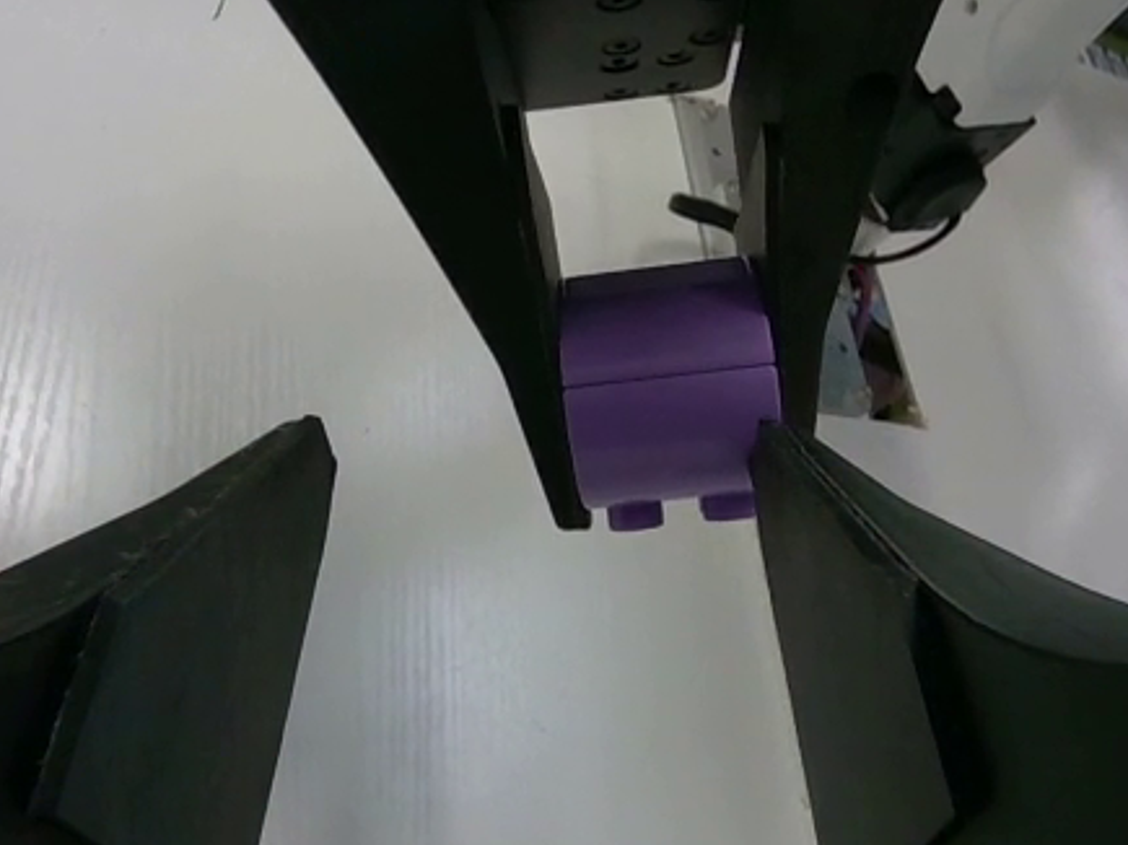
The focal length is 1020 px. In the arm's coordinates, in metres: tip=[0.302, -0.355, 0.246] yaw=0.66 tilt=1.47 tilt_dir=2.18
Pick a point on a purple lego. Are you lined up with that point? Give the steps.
Purple lego: pixel (667, 353)
Spot straight below the gripper: (245, 754)
Error right in the image ≈ 0.017 m
Error up in the image ≈ 0.015 m
Image right, in the arm's axes = (cos(yaw), sin(yaw)) = (cos(0.66), sin(0.66)) = (0.790, 0.613)
Image up, in the arm's axes = (-sin(yaw), cos(yaw)) = (-0.613, 0.790)
Move = error right · image right + error up · image up = 0.017 · (0.790, 0.613) + 0.015 · (-0.613, 0.790) = (0.004, 0.022) m
Target = tip + move = (0.302, -0.355) + (0.004, 0.022) = (0.306, -0.333) m
Distance to move = √(0.004² + 0.022²) = 0.022 m
Lined up (within 0.02 m)? 0.022 ≥ 0.02, so no
